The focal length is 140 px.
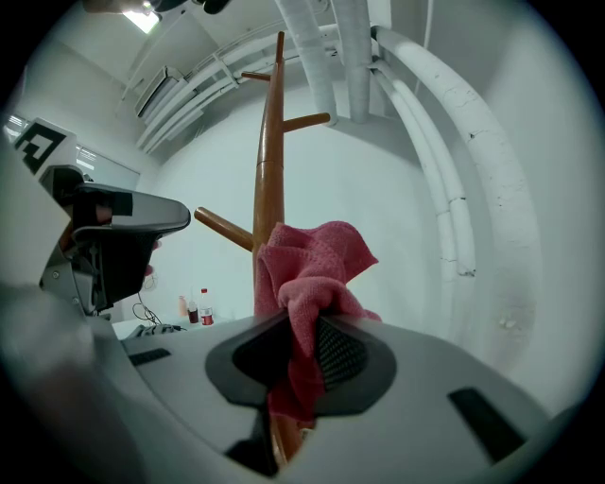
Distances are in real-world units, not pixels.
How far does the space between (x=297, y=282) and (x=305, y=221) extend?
0.594 metres

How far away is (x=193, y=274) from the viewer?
850mm

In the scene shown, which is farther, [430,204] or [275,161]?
[430,204]

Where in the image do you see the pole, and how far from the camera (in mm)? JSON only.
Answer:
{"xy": [267, 160], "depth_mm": 140}

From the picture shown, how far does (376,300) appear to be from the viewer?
1.775 ft

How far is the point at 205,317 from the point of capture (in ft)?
1.959

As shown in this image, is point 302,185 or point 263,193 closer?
point 263,193

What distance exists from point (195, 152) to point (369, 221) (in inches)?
70.76

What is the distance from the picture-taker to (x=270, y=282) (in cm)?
11.3

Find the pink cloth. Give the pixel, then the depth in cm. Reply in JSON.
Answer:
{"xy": [311, 269], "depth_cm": 10.2}

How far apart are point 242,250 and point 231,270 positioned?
13.8cm

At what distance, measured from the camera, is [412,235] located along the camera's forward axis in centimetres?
54.3

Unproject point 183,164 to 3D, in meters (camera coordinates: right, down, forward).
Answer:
(-1.334, -0.847, 1.225)

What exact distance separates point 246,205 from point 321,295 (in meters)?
0.839

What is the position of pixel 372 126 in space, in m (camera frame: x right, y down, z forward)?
(0.435, -0.692, 0.686)

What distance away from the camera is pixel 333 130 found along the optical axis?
0.750m

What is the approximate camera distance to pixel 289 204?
72.2 centimetres

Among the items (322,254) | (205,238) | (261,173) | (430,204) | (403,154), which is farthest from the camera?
(205,238)

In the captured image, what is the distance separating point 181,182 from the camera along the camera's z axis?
1.146 m
